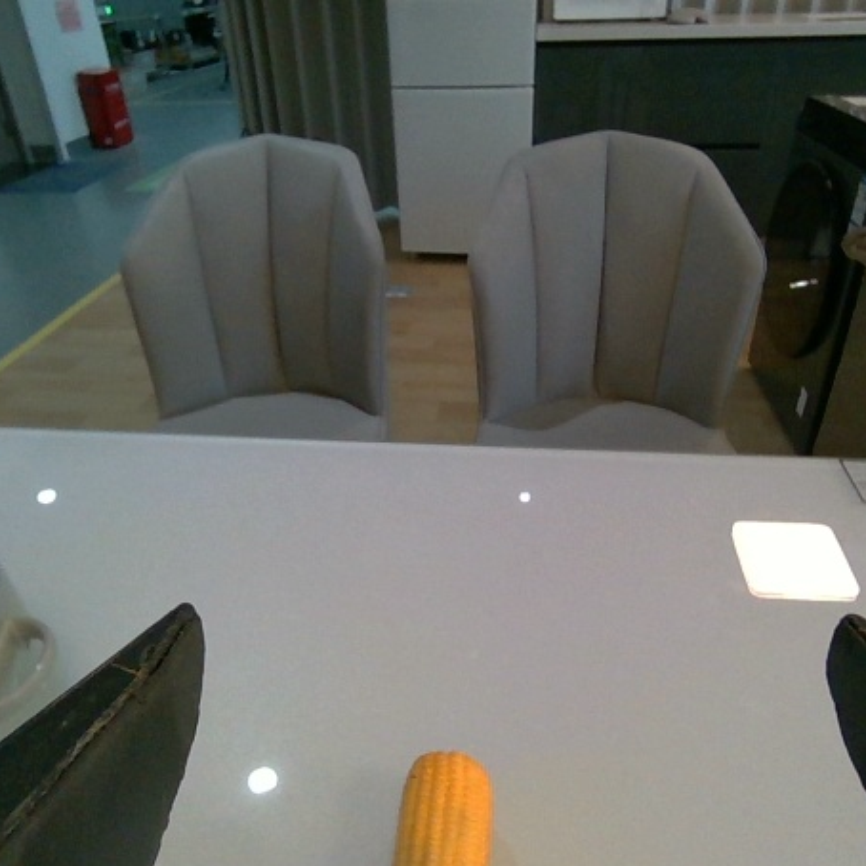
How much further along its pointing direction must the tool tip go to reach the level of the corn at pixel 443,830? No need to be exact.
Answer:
around 6 in
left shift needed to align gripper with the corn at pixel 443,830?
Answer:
yes
